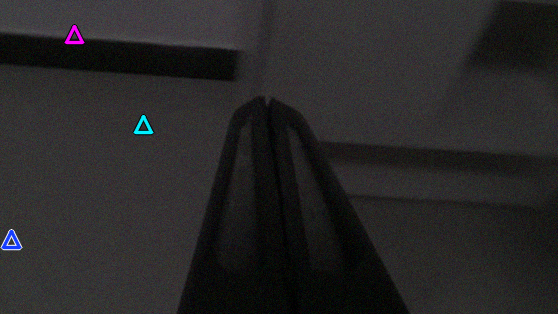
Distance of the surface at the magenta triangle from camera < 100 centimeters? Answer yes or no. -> yes
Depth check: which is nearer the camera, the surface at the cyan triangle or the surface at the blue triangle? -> the surface at the blue triangle
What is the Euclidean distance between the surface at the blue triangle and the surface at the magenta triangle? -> 30.1 centimeters
